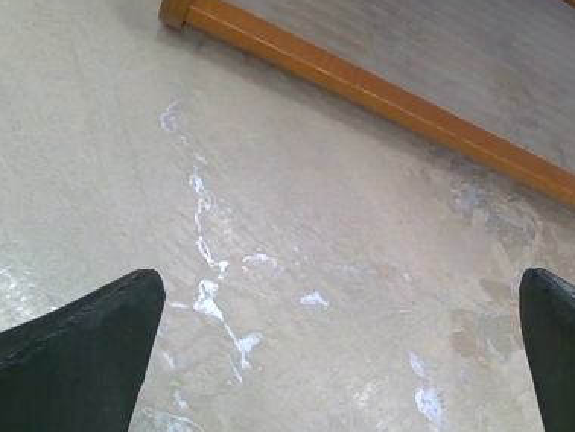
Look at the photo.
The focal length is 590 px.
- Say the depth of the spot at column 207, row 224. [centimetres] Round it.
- 27 centimetres
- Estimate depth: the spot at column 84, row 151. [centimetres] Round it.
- 27 centimetres
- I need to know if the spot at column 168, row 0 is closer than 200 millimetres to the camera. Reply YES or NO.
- NO
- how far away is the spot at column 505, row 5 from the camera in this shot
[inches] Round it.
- 15 inches
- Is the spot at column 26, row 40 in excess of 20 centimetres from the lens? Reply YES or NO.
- YES
